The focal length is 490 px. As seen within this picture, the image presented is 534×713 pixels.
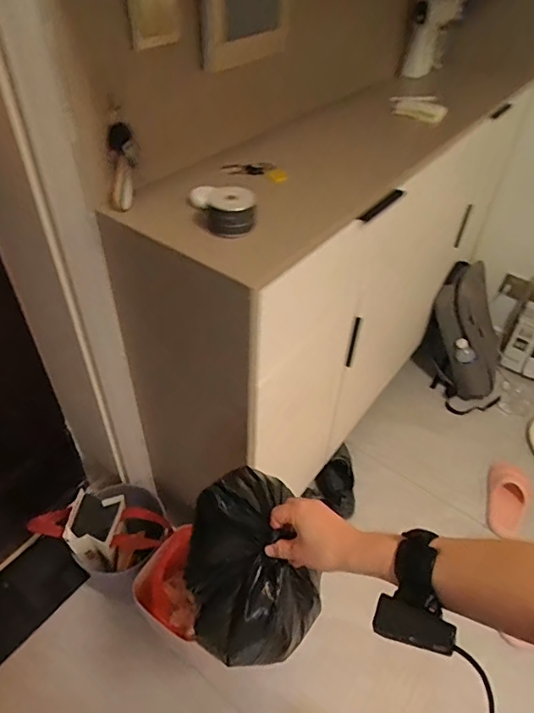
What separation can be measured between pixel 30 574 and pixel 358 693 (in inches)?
35.45

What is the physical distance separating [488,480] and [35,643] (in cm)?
125.7

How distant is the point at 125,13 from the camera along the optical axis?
0.648 metres

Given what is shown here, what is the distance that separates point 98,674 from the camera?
1.122 m

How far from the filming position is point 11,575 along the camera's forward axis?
52.37 inches

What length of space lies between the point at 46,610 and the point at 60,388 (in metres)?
0.688

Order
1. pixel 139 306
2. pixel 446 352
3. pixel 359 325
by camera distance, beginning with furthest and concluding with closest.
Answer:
pixel 446 352 > pixel 359 325 > pixel 139 306

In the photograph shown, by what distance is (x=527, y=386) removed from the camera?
5.528 ft

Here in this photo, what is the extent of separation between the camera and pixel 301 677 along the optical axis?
107.2 cm

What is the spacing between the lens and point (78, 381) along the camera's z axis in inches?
44.30

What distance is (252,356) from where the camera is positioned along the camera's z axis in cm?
71.9

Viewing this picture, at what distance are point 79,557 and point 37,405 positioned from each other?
13.88 inches

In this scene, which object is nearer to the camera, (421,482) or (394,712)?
(394,712)

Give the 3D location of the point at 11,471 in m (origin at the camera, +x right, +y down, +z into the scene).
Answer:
(-0.585, 0.262, 1.123)

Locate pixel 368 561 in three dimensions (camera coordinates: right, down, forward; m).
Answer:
(0.100, 0.202, 0.487)

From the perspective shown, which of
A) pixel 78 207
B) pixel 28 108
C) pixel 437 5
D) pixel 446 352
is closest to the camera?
pixel 28 108

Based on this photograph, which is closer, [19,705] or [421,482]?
[19,705]

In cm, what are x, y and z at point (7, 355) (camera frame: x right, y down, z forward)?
(-53.8, -0.3, 100.9)

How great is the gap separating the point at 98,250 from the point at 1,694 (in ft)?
3.367

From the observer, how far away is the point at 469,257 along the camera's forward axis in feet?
5.377

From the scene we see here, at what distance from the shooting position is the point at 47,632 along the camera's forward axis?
117.6 centimetres

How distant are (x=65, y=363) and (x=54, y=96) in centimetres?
60.7

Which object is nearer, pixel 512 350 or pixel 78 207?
pixel 78 207
